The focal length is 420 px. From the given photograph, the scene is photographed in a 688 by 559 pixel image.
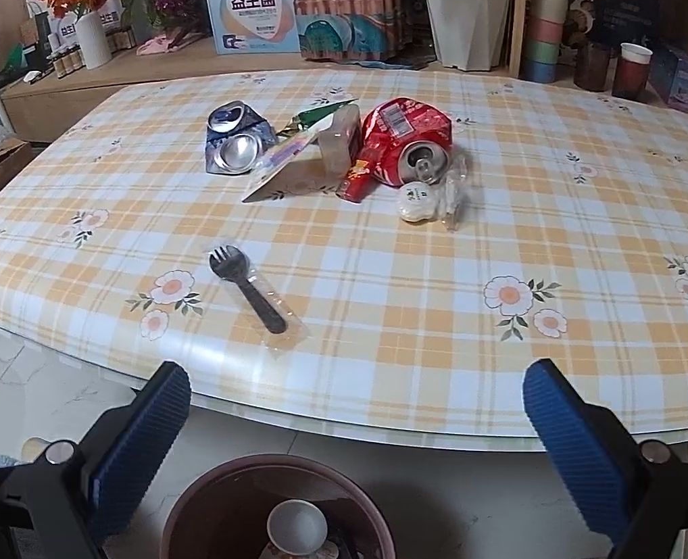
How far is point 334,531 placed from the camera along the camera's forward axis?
55.9 centimetres

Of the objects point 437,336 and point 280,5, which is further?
point 280,5

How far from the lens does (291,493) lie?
522mm

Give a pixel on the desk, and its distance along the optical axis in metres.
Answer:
[559, 289], 0.296 metres

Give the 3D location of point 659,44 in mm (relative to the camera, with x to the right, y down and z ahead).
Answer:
(701, -509, 614)

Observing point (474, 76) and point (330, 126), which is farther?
point (474, 76)

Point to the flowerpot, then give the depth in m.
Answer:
(469, 20), 0.612 m

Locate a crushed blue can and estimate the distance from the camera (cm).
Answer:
[230,145], 43.5 cm

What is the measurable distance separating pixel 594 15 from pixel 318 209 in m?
0.784

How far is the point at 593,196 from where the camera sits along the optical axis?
14.72 inches

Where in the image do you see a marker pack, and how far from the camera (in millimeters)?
[283,164], 374 millimeters

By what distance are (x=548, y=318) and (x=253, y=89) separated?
0.565 m

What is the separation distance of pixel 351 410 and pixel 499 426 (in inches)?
3.74

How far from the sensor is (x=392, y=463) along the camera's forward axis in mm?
682

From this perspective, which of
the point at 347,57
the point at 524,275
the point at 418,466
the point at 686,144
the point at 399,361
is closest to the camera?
the point at 399,361

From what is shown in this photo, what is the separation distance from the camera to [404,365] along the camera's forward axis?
0.267 meters

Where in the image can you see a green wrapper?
(317, 115)

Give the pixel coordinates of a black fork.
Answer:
(249, 287)

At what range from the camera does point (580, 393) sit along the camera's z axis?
0.777 ft

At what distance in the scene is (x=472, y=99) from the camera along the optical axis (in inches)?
21.37

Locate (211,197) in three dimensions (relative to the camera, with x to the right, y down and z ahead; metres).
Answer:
(-0.138, -0.084, 0.412)

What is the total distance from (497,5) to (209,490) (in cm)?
87.0

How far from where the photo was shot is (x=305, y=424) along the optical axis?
0.264 m
